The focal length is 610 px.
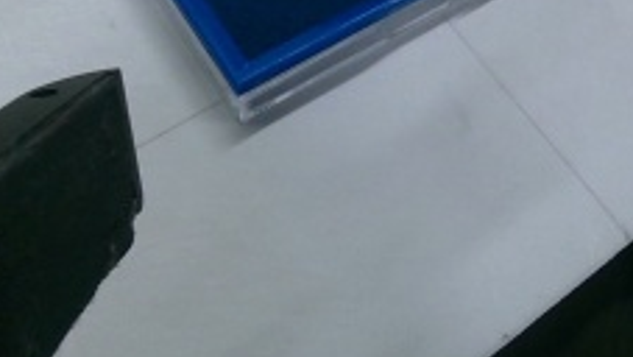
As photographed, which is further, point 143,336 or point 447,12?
point 447,12

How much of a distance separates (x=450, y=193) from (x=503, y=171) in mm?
19

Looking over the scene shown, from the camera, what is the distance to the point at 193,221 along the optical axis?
0.178 metres

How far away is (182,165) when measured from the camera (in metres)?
0.183

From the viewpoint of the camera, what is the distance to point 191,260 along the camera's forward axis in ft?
0.570

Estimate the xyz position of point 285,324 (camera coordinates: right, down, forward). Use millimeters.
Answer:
(-8, 39, 167)

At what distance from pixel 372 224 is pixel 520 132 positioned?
56 millimetres

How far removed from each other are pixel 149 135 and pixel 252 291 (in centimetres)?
5.7

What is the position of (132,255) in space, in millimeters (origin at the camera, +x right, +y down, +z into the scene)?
(-50, 21, 175)

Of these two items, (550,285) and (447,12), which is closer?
(550,285)

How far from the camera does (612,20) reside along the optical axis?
199 mm

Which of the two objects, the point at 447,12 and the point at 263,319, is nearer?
the point at 263,319

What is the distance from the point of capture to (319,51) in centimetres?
18.1

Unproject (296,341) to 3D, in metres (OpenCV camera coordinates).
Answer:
(-0.005, 0.043, 0.166)

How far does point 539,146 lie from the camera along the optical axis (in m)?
0.183

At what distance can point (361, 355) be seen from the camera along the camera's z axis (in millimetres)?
164

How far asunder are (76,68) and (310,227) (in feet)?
0.290

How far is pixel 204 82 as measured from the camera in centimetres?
19.3

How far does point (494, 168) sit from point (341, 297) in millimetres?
61

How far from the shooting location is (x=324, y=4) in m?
0.186

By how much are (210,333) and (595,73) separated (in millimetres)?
145
